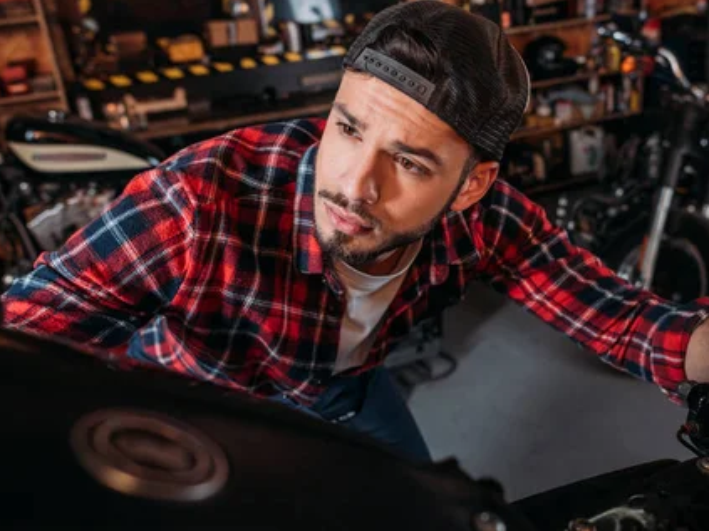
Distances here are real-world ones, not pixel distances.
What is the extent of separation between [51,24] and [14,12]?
0.60ft

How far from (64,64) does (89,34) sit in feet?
0.72

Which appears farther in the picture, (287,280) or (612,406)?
(612,406)

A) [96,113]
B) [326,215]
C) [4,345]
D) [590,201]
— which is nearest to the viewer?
[4,345]

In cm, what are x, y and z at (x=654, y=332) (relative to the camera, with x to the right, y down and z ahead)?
(49, 11, 101)

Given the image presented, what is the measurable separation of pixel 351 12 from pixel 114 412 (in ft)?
13.1

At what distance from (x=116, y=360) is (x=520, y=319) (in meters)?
2.75

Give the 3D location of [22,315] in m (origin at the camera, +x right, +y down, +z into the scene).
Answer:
(-0.49, 0.07, 0.97)

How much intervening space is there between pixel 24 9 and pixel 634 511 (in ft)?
12.3

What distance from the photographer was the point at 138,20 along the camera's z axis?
3872 mm

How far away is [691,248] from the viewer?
2.39m

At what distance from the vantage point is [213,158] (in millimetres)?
1101

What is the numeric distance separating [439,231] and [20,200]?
2275 millimetres

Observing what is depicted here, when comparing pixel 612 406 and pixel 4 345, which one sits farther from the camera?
pixel 612 406

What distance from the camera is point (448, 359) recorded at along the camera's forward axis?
2.75 m

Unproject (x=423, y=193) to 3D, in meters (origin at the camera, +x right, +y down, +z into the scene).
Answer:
(0.11, -0.12, 1.03)

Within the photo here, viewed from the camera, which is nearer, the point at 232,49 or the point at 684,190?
the point at 684,190

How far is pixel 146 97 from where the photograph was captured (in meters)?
3.76

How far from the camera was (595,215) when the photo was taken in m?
2.80

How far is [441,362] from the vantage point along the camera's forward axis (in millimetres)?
2734

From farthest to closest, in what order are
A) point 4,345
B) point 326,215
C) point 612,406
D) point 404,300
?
point 612,406 > point 404,300 > point 326,215 > point 4,345

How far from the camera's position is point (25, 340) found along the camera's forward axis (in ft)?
1.44

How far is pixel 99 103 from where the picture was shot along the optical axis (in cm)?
371
